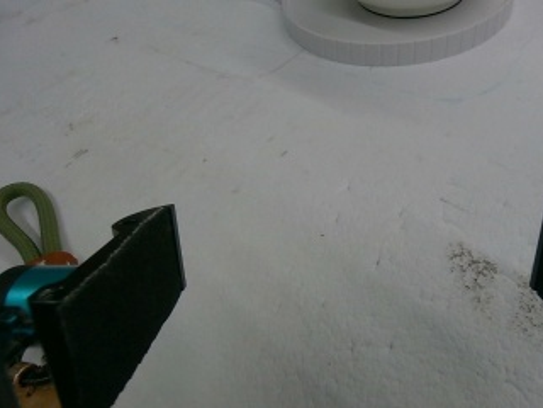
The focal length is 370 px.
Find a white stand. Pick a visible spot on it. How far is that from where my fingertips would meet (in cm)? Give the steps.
Where the fingertips would meet: pixel (346, 225), depth ≈ 11.2 cm
White stand: pixel (399, 39), depth ≈ 22.5 cm
Forward = object depth - fingertip depth = 22.5 - 11.2 = 11.3 cm
Right of the fingertips ≈ 4.2 cm
Down from the fingertips ≈ -10.7 cm
Straight-line distance = √(forward² + right² + down²) = √(11.3² + 4.2² + (-10.7)²) = 16.1 cm
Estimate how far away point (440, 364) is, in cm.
12.4
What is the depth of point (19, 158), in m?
0.23
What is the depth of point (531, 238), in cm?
14.7
